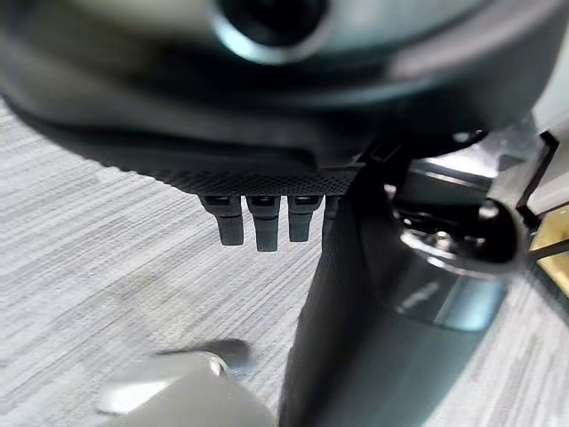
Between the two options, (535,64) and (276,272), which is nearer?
(535,64)

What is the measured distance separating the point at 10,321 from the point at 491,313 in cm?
68.0

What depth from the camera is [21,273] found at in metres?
0.479

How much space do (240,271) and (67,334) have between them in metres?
0.317

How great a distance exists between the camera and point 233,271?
57.3 centimetres

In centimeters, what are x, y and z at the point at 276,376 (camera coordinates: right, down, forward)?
(-4.1, 30.5, 54.1)

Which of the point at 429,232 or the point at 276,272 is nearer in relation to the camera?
the point at 429,232

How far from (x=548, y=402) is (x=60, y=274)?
1256mm

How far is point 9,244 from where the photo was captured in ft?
1.597

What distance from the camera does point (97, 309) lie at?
50.1 cm

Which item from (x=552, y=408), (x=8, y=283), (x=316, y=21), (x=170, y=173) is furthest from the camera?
(x=552, y=408)

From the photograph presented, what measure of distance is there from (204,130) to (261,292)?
55.0cm

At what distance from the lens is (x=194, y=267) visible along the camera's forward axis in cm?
55.7

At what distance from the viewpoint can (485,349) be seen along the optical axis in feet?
2.390

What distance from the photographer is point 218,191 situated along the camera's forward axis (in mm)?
90

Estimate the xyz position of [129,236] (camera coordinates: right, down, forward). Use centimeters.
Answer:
(-33.8, 2.4, 54.4)

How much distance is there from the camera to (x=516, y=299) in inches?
32.03

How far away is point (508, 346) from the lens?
759 millimetres

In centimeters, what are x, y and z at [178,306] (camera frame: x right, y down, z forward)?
(-23.1, 16.0, 52.4)

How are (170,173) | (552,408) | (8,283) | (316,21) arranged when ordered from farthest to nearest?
(552,408) → (8,283) → (170,173) → (316,21)

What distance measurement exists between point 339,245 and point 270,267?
1.807 ft

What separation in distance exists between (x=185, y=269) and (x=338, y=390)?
54.6 cm

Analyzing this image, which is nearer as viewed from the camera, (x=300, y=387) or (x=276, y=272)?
(x=300, y=387)
